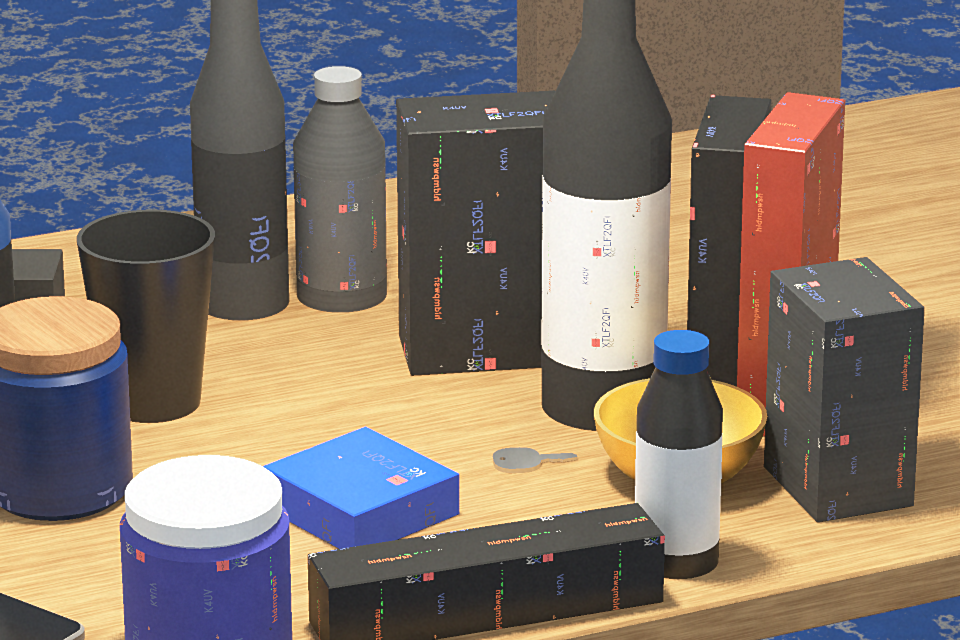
<question>Please report the distance between the lens and the surface at column 242, row 566. Report lengths in m. Reply in plain English.</question>
<answer>In this image, the depth of the surface at column 242, row 566 is roughly 1.85 m.</answer>
<question>How far from the camera would you say the box at column 488, row 577 is? Report lengths in m. Reply in plain English.</question>
<answer>Measured from the camera, the box at column 488, row 577 is 1.92 m away.</answer>
<question>Determine whether the bottle at column 340, row 199 is located at a distance greater than 1 m from the camera.</question>
<answer>yes</answer>
<question>Tell me the distance from the viewpoint to the jar at column 62, row 409. Report lengths in m. Reply in plain English.</question>
<answer>In this image, the depth of the jar at column 62, row 409 is roughly 2.02 m.</answer>
<question>Let me check the distance from the box at column 488, row 577 to the bottle at column 340, row 199. Report lengths in m. Reply in plain English.</question>
<answer>The distance of the box at column 488, row 577 from the bottle at column 340, row 199 is about 0.43 m.</answer>
